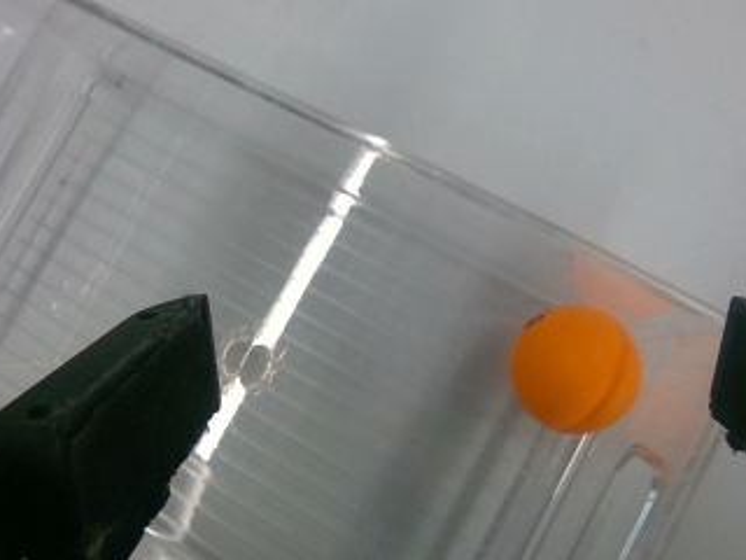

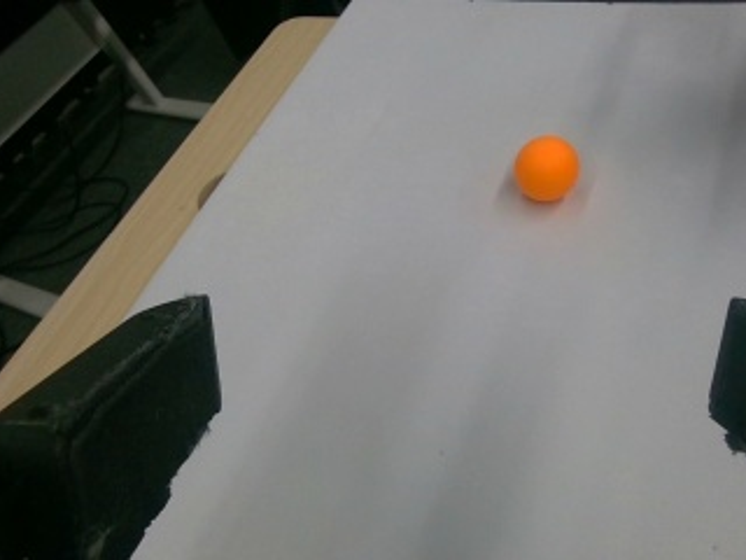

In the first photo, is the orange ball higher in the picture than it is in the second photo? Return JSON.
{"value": "no"}
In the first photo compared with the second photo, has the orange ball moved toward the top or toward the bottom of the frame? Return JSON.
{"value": "toward the bottom"}
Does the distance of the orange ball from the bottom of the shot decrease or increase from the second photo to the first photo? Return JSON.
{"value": "decrease"}
